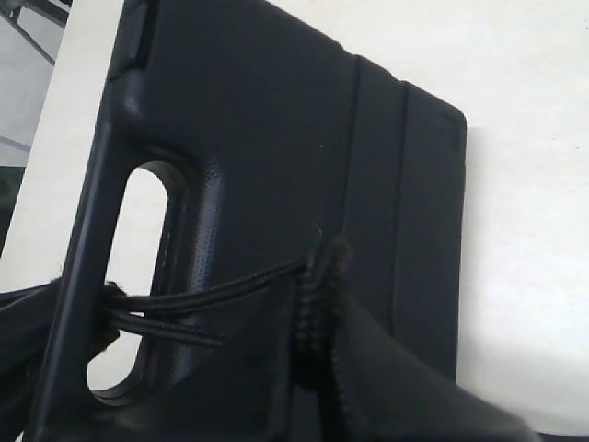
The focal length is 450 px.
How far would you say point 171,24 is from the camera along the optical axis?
0.559ft

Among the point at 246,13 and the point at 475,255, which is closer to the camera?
the point at 246,13

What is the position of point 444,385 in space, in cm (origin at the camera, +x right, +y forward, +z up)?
(2.2, 6.7, -2.7)

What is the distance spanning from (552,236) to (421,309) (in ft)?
0.32

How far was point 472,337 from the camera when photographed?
29.4cm

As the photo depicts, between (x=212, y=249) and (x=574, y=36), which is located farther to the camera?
(x=574, y=36)

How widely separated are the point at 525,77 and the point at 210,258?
10.28 inches

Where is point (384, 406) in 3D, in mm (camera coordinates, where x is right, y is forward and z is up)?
(12, 59, -26)

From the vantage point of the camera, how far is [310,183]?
0.679 ft

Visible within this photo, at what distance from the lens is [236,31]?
7.40 inches

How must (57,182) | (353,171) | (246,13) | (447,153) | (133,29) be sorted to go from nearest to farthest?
1. (133,29)
2. (246,13)
3. (353,171)
4. (447,153)
5. (57,182)

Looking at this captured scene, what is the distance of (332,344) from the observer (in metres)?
0.09

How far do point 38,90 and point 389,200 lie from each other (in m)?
2.44

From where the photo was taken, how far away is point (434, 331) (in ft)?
0.90

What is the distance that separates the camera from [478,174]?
31.6 centimetres

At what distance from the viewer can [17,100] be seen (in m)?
2.32

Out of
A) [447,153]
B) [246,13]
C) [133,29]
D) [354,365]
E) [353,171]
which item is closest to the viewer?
[354,365]

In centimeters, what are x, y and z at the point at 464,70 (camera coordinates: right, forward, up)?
(12.6, 33.9, 9.8)

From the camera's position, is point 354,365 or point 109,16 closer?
point 354,365

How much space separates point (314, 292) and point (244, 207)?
0.09 m

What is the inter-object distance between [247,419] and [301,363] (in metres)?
0.04

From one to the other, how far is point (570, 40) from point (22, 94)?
101.27 inches

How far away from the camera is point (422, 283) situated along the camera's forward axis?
26.6 centimetres
